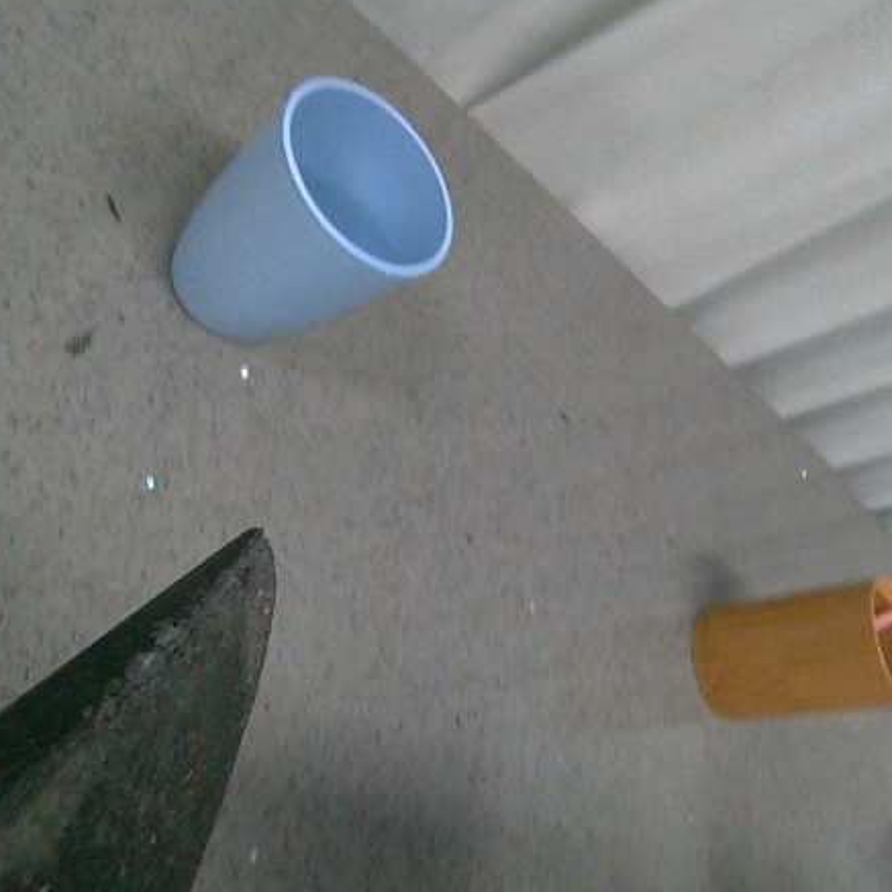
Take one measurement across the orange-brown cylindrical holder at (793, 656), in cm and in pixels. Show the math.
Real size ~ 7.1 cm
Edges: (795, 596), (816, 710)
Apparent size = sqrt((816 - 795)**2 + (710 - 596)**2) = 116 px
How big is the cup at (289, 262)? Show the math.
Real size ~ 11.6 cm
Edges: (223, 336), (412, 127)
Apparent size = sqrt((412 - 223)**2 + (336 - 127)**2) = 282 px
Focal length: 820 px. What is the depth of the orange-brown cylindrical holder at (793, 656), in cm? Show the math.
Distance from the camera = focal length * real size / apparent size = 820 * 7.1 / 116 = 50.2 cm
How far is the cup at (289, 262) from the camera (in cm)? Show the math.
Distance from the camera = focal length * real size / apparent size = 820 * 11.6 / 282 = 33.7 cm
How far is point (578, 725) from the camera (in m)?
0.446
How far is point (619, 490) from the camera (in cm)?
55.6
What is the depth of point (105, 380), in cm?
30.4
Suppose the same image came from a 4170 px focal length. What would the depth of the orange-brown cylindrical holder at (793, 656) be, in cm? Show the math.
Distance from the camera = focal length * real size / apparent size = 4170 * 7.1 / 116 = 255.2 cm
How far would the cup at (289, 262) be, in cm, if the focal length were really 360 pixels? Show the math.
Distance from the camera = focal length * real size / apparent size = 360 * 11.6 / 282 = 14.8 cm
